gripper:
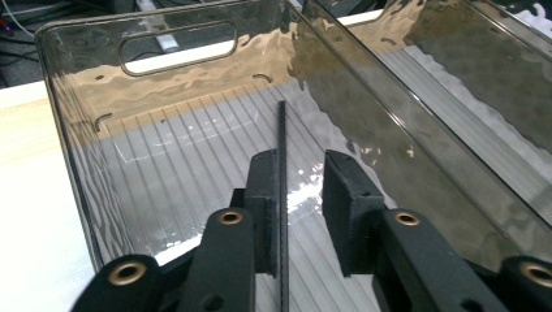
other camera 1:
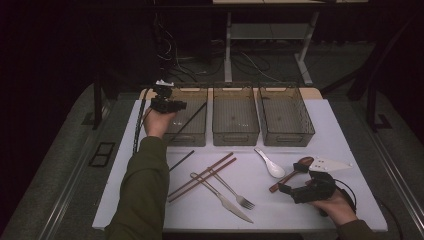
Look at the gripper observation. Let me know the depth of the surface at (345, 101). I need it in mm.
191 millimetres.
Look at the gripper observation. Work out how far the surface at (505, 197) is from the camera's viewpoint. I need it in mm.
Maybe 143 millimetres.
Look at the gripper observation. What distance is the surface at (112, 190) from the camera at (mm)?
That's 173 millimetres.
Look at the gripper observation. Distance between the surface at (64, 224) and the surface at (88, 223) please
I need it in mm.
91 millimetres or so.
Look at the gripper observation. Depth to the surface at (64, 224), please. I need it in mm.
Estimated at 168 millimetres.
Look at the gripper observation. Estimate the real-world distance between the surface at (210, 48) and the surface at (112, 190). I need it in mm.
Straight line: 120 millimetres.
